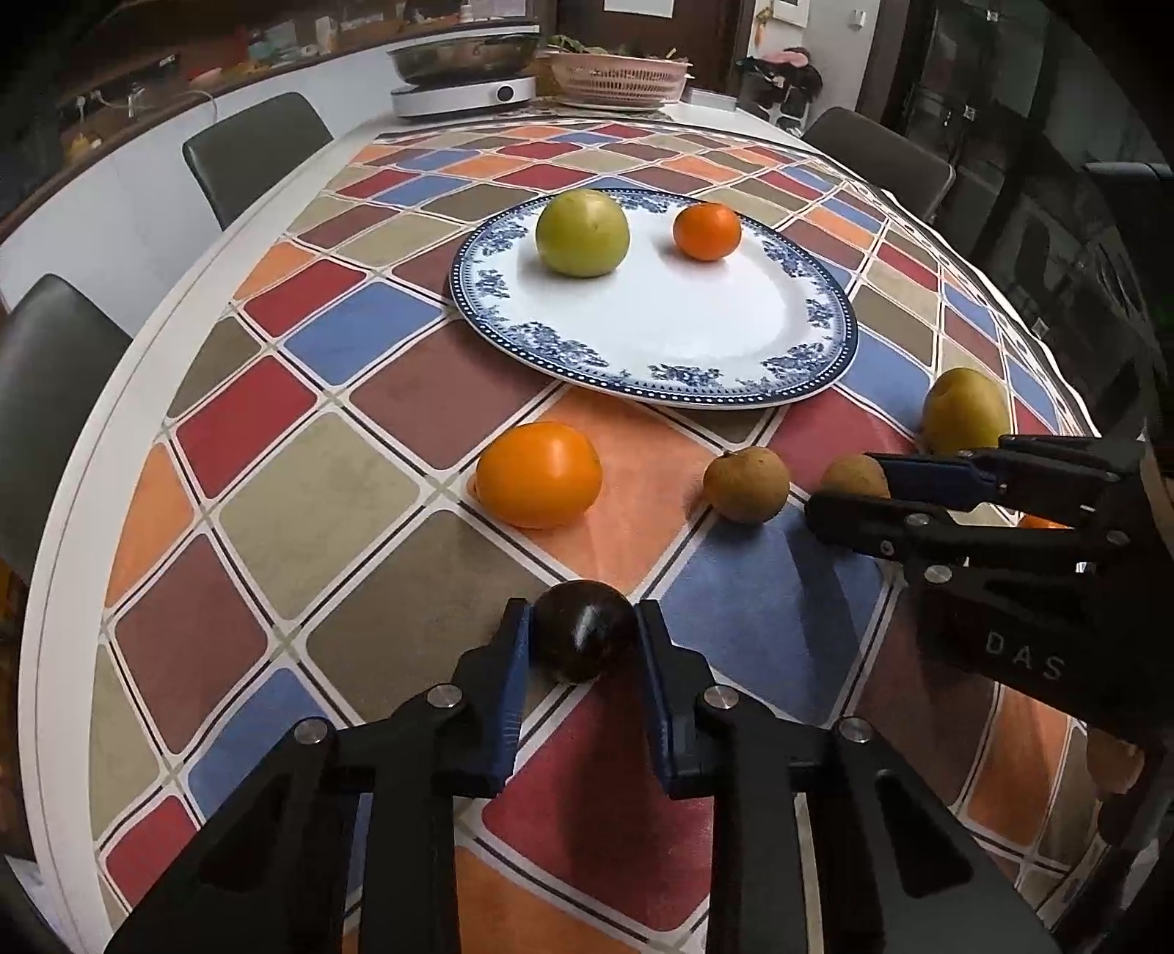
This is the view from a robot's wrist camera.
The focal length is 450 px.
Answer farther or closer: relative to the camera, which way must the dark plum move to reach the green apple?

Farther.

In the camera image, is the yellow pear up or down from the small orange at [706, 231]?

Down.

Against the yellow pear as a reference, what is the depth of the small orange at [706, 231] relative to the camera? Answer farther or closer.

Farther.

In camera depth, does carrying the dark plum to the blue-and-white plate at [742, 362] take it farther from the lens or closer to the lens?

Farther.

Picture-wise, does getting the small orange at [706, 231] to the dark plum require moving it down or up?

Down.

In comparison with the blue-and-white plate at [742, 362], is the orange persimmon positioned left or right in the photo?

Left.

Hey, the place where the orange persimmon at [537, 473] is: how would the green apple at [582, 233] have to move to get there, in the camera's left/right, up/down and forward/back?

Left 1.3 cm, then down 12.1 cm, then back 6.6 cm.

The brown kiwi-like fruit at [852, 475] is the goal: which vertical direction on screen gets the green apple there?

Down.

